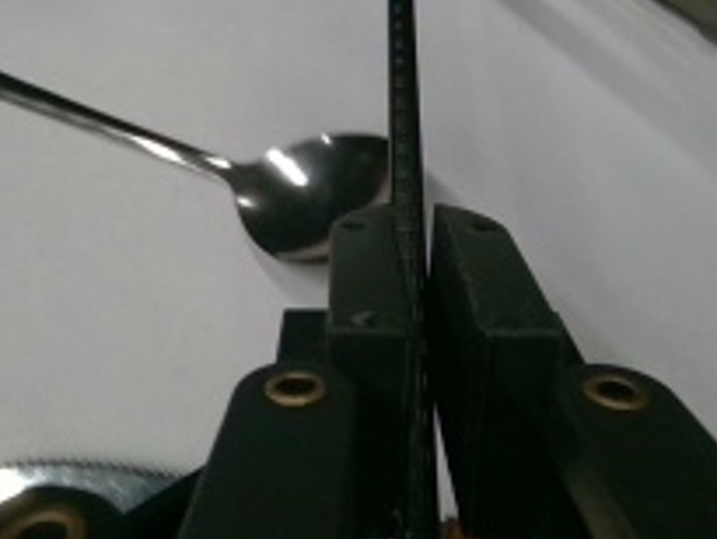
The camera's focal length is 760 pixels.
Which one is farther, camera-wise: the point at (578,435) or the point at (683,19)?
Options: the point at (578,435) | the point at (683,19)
the point at (683,19)
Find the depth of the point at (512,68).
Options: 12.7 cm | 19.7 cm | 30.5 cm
19.7 cm
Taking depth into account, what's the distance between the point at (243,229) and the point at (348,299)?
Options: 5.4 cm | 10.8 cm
10.8 cm
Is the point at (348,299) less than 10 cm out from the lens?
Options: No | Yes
Yes
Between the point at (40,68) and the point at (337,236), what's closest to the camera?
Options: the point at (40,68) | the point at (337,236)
the point at (337,236)
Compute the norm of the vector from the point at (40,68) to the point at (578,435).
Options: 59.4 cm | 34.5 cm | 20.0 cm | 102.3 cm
20.0 cm
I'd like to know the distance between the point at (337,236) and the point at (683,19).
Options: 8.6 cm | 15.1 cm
15.1 cm
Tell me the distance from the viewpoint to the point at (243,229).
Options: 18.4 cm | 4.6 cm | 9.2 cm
18.4 cm
